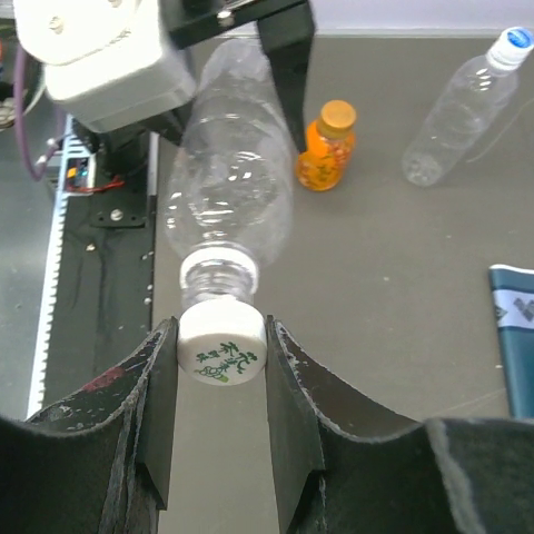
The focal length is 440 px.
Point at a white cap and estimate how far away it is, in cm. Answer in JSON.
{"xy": [514, 45], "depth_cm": 39.5}
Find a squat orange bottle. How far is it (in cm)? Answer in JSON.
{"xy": [320, 166], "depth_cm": 52.5}
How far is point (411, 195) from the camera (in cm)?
58.1
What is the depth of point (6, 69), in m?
0.56
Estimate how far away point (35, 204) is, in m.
0.56
